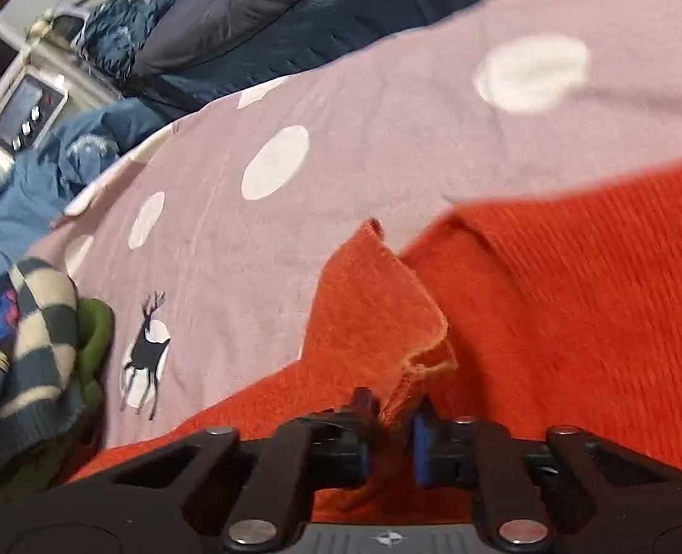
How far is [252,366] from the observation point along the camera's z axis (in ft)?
0.88

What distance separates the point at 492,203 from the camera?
7.03 inches

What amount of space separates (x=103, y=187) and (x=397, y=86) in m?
0.47

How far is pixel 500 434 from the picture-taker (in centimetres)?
8.7

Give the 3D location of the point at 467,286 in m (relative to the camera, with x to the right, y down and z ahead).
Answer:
(0.048, 0.003, 0.173)

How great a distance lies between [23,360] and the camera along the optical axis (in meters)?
0.31

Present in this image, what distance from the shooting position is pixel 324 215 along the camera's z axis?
0.937 feet

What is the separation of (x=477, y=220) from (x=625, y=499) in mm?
137

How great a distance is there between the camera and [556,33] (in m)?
0.23

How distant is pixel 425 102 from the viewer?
0.896ft

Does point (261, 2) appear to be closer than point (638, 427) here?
No

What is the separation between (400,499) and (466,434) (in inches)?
1.92

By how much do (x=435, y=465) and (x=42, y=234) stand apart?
0.79 m

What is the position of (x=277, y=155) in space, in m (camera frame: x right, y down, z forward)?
(-0.052, -0.096, 0.360)

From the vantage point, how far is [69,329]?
0.36 meters

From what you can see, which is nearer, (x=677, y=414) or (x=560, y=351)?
(x=677, y=414)

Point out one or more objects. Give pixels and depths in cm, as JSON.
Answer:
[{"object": "cuff", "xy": [384, 314], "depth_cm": 15.6}]

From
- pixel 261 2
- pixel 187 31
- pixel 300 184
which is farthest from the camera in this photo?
pixel 187 31
